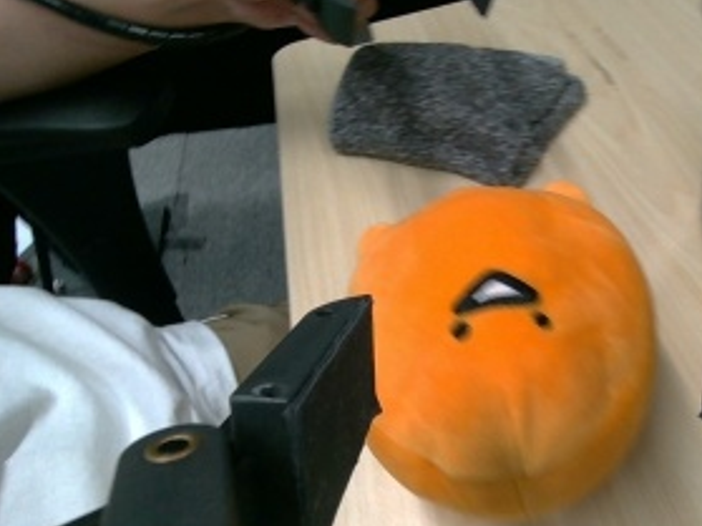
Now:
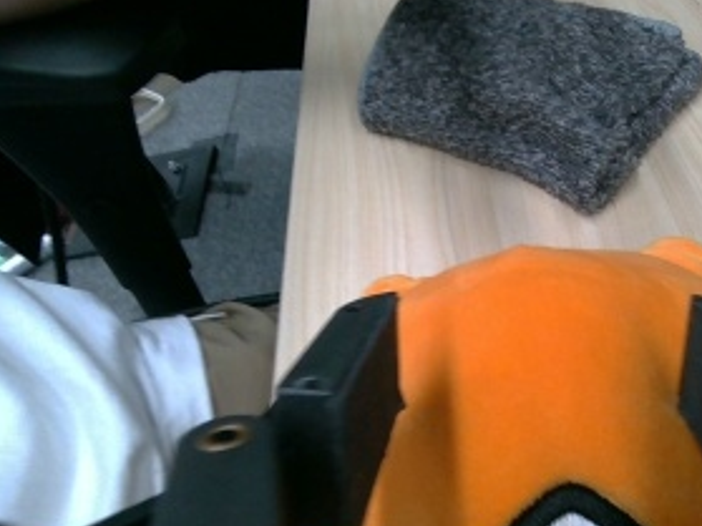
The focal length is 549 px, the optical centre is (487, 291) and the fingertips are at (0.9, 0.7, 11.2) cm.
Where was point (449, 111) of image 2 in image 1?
[399, 131]
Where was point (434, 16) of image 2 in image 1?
[381, 64]
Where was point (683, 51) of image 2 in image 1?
[566, 76]
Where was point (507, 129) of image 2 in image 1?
[444, 140]
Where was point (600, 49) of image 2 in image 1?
[505, 78]
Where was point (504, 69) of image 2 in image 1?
[437, 97]
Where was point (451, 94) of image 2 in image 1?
[400, 118]
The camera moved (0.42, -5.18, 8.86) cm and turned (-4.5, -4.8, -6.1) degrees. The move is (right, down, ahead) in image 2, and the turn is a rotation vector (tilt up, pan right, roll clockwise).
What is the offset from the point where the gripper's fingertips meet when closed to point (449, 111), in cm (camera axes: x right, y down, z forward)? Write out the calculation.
In image 1: (399, 131)
Lens distortion: small
Corrected for the turn = (399, 131) rotated by (4.5, 4.8, 6.1) degrees = (464, 78)
Disparity in y = 78 − 111 = -33 px
Pixels from centre = 78 − 291 = -213 px
Depth = (focal length × move down − pixels from centre × move ahead) / disparity = (549 × (-5.18) − (-213) × 8.86) / (-33) = (-2843.82 − (-1887.18)) / (-33) = -956.64 / (-33) = 29.0 cm
Right of the camera = (x − centre x) × depth / focal length = (449 − 487) × 29.0 / 549 = -2.0 cm
Down from the camera = (y − centre y) × depth / focal length = (111 − 291) × 29.0 / 549 = -9.5 cm
Offset = (right, down, depth) − fingertips = (-2.0, -9.5, 29.0) − (0.9, 0.7, 11.2) = (-2.9, -10.2, 17.8) cm
If I closed now, would that point be between the fingertips? no
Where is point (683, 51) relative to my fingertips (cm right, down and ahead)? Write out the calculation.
In image 1: (566, 76)
Lens distortion: small
Corrected for the turn = (566, 76) rotated by (4.5, 4.8, 6.1) degrees = (643, 33)
Disparity in x = 643 − 683 = -40 px
Pixels from centre = 643 − 487 = 156 px
Depth = (focal length × move right − pixels from centre × move ahead) / disparity = (549 × 0.42 − 156 × 8.86) / (-40) = (230.58 − 1382.16) / (-40) = -1151.58 / (-40) = 28.8 cm
Right of the camera = (x − centre x) × depth / focal length = (683 − 487) × 28.8 / 549 = 10.3 cm
Down from the camera = (y − centre y) × depth / focal length = (51 − 291) × 28.8 / 549 = -12.6 cm
Offset = (right, down, depth) − fingertips = (10.3, -12.6, 28.8) − (0.9, 0.7, 11.2) = (9.4, -13.3, 17.6) cm
If I closed now, would that point be between the fingertips? no
